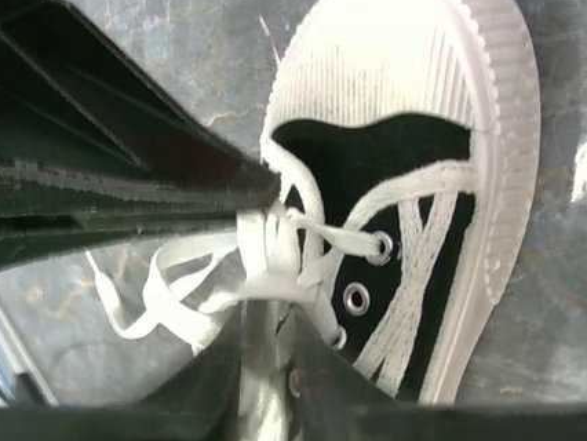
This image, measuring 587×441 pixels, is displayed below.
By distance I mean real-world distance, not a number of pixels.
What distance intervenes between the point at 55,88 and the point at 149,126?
0.99 inches

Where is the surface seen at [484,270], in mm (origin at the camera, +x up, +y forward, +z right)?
(-14, 147, 52)

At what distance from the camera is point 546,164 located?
0.159 metres

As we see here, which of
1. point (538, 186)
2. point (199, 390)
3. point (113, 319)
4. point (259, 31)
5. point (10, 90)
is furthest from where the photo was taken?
point (113, 319)

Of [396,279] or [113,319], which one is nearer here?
[396,279]

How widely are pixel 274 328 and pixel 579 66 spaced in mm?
111

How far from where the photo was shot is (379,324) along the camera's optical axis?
0.465 ft

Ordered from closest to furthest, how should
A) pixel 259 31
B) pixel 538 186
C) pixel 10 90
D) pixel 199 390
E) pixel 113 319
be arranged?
pixel 199 390
pixel 10 90
pixel 538 186
pixel 259 31
pixel 113 319

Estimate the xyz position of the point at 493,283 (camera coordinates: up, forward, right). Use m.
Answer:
(-0.018, 0.154, 0.057)

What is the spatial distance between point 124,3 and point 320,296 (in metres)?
0.256

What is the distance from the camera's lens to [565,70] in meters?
0.155

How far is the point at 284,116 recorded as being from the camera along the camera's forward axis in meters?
0.178

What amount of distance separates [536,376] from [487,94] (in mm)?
88

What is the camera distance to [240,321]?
0.404ft

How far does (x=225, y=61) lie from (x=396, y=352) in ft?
0.575

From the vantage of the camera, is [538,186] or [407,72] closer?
[407,72]

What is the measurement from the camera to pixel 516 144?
143 millimetres

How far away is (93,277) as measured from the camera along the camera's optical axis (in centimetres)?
37.8

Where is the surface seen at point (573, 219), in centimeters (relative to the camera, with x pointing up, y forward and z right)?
(0.0, 15.5, 8.0)

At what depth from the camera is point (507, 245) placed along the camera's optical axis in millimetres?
152

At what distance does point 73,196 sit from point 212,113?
6.20 inches

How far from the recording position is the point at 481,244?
143 mm

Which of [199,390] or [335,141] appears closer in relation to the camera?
[199,390]
